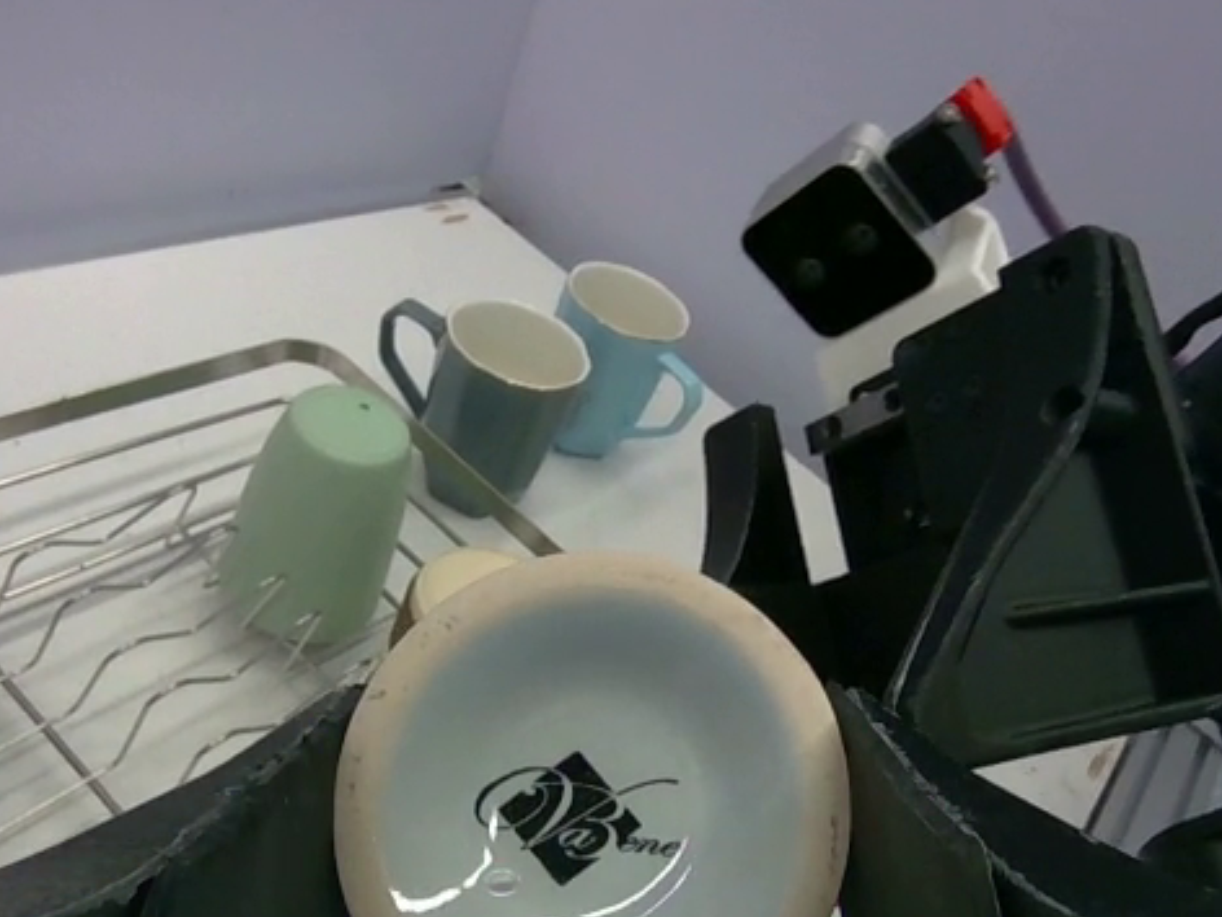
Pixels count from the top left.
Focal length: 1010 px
The real-world width of the mint green cup at [319, 509] is close to 0.068 meters.
Physically, the mint green cup at [319, 509] is about 0.120 meters in length.
The distance of the light blue cup at [630, 322] from the grey-white cup at [511, 366] is about 0.121 meters.
Between the grey-white cup at [511, 366] and the mint green cup at [319, 509], the one lying at greater depth is the grey-white cup.
